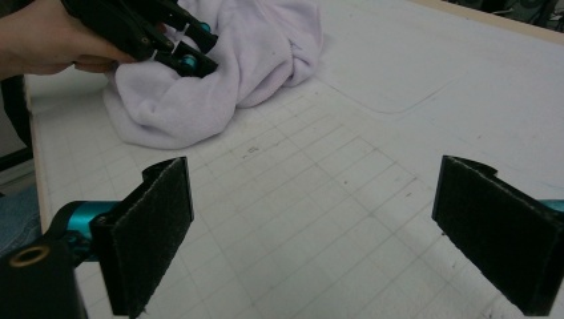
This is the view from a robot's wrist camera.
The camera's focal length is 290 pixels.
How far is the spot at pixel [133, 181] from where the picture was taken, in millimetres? Approximately 237 mm.
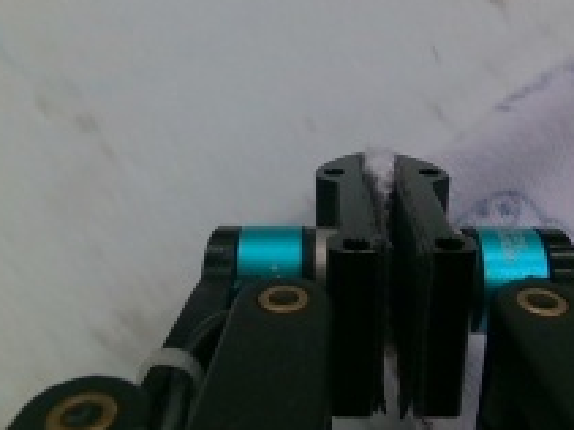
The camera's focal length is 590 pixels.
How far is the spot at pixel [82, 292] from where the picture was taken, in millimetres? Approximately 133 mm.
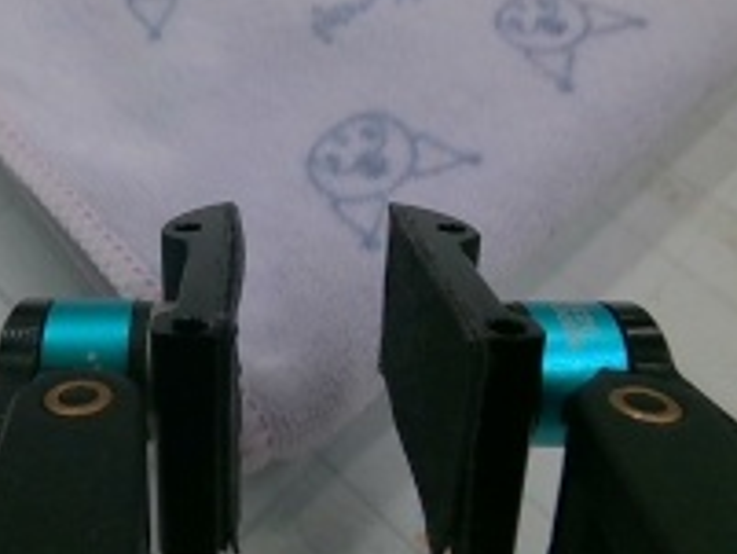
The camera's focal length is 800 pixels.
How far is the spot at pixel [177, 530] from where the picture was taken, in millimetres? Approximately 78 mm.
